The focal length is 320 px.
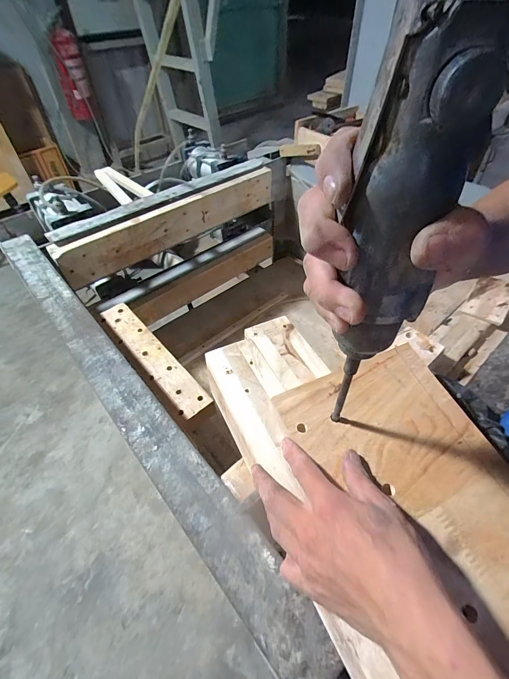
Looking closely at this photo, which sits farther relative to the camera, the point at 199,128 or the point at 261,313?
the point at 199,128

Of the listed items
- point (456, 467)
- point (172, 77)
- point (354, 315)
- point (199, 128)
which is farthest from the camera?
point (199, 128)

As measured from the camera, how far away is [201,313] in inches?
48.19

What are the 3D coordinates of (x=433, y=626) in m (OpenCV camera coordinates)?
(0.095, 0.151, 0.170)

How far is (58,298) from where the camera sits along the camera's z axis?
0.611 m

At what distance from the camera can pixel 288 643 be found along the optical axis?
0.942 feet

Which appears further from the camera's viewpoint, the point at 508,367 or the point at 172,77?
the point at 172,77

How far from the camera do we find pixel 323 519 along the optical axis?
221mm

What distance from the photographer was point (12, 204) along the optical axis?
218.9 centimetres

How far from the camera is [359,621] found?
199 millimetres

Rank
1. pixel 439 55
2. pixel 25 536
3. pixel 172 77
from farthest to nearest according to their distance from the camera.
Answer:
pixel 172 77
pixel 25 536
pixel 439 55

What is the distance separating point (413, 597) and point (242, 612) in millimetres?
194

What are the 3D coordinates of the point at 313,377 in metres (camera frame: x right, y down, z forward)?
(0.067, 0.043, 0.367)

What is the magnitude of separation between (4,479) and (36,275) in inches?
38.86

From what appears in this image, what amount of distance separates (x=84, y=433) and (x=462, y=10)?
1.498 metres

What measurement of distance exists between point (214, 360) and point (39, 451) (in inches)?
49.94

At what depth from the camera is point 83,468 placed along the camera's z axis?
48.08 inches

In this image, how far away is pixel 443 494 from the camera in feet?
0.866

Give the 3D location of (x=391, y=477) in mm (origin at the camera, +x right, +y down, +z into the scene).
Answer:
(116, 117, 272)

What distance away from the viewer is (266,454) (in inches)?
12.12

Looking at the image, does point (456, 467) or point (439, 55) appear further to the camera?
point (456, 467)

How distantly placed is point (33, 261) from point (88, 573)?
3.164 ft

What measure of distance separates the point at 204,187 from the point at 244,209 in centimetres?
16.3
